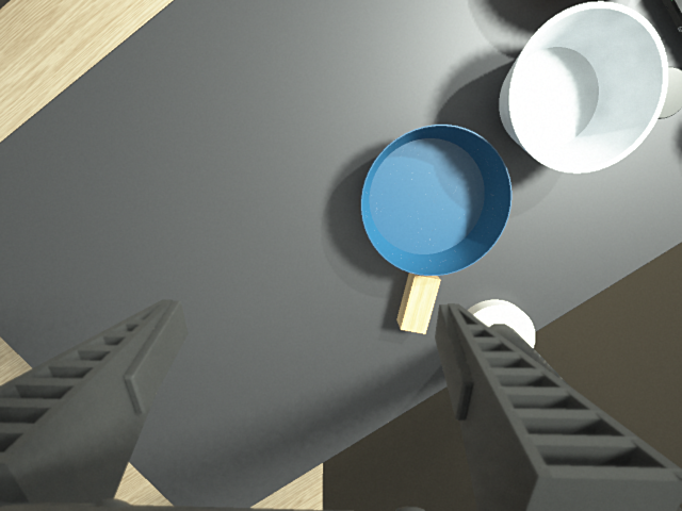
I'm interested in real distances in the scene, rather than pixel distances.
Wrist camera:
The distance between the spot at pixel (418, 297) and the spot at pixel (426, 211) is 94 mm.
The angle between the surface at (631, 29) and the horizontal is 76 deg.
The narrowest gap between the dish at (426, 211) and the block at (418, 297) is 9 mm.
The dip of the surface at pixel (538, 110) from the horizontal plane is 0 deg.
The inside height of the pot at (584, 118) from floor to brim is 62 mm.
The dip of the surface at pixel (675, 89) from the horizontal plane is 0 deg.
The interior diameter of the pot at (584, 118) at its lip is 130 mm.
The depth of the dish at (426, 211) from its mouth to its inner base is 41 mm.
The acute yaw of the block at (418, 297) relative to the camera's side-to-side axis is 78 deg.
